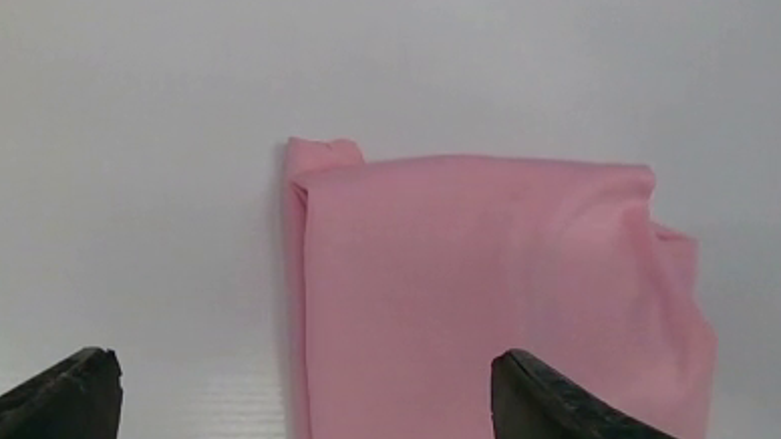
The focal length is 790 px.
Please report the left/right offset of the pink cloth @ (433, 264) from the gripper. right: 0.06 meters
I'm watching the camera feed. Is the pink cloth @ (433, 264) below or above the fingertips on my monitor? above
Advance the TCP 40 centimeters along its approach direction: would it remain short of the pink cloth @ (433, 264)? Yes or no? no
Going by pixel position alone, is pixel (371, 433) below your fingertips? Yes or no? yes
